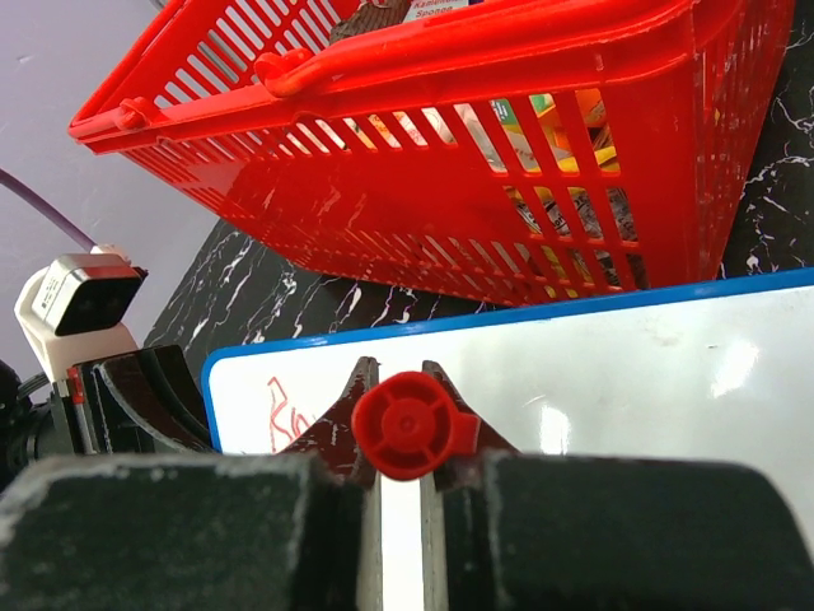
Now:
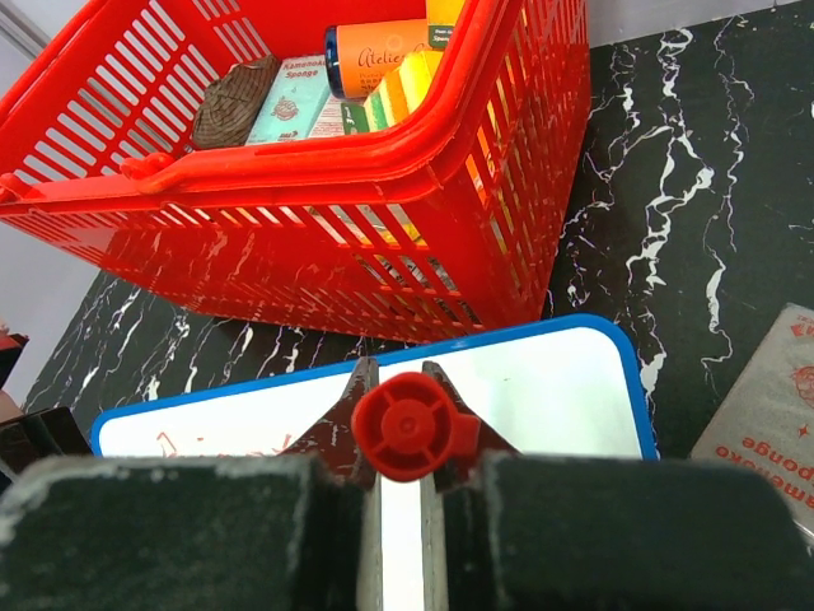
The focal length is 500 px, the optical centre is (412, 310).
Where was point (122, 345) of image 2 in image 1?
[231, 299]
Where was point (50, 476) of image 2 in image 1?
on the gripper
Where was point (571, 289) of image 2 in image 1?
[752, 261]
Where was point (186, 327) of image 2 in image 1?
[293, 284]
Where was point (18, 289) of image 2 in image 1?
[142, 239]
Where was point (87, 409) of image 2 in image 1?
[196, 356]
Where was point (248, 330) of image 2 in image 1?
[356, 290]
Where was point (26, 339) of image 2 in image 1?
[145, 273]
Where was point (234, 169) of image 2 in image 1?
[394, 50]
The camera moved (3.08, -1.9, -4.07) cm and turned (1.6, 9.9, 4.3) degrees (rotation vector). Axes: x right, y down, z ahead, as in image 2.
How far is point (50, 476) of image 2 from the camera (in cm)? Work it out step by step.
In image 1: it moves with the camera, so can't triangulate
Estimated depth ≈ 3.9 cm
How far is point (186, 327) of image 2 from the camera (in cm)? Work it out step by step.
In image 1: (293, 284)
Lens distortion: small
Corrected for the turn = (293, 284) rotated by (-1.6, -9.9, -4.3) degrees = (196, 310)
Shift in y = 310 - 327 = -17 px
Pixels from centre = 310 - 310 = 0 px
Depth = (focal length · move down - pixels from centre · move ahead) / shift = (500 · (-1.9) - 0 · (-4.07)) / (-17) = (-950 - 0) / (-17) = -950 / (-17) = 55.9 cm
